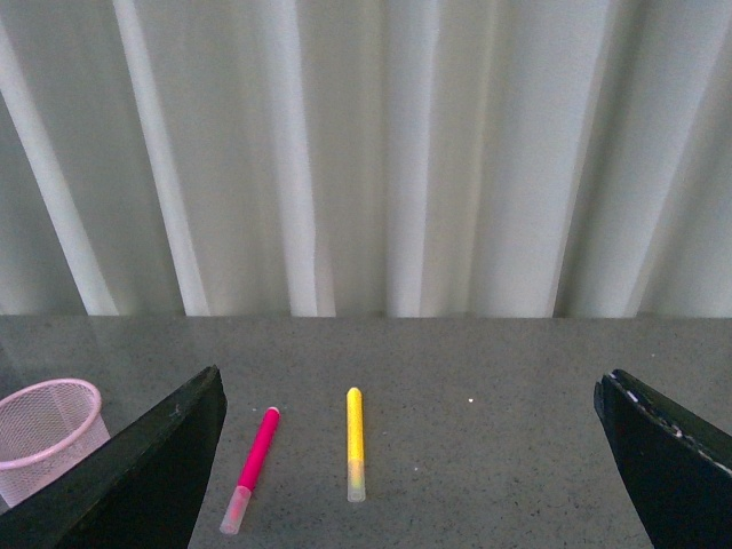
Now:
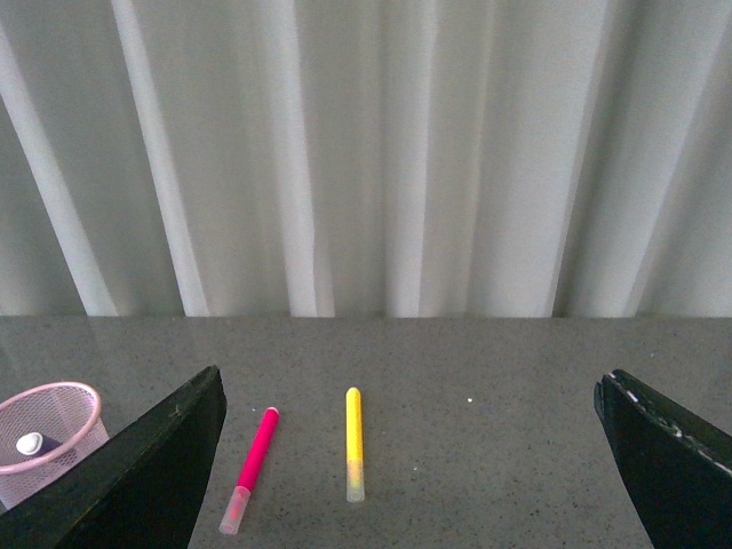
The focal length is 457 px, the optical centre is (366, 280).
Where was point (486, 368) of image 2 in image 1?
[487, 369]
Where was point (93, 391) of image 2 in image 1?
[92, 388]
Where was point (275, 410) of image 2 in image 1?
[275, 409]
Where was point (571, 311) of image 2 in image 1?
[572, 312]
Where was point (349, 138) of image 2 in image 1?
[350, 138]
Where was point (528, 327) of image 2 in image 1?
[529, 328]
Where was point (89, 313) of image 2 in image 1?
[90, 313]
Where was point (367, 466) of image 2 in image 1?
[368, 466]
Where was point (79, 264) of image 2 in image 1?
[80, 263]
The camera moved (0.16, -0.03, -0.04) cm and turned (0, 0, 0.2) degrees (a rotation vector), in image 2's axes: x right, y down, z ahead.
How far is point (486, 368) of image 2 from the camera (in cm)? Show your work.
In image 1: (487, 369)
Lens distortion: small
Without the rotation = (487, 369) rotated by (0, 0, -0.2) degrees = (487, 369)
Disparity in x = 487 - 486 = 1 px, too small to triangulate
Estimated depth ≈ 55.0 cm
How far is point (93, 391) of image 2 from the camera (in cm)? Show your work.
In image 1: (92, 388)
Lens distortion: small
Without the rotation = (92, 388) rotated by (0, 0, -0.2) degrees = (92, 389)
Disparity in y = 389 - 391 = -2 px, too small to triangulate
Estimated depth ≈ 37.6 cm
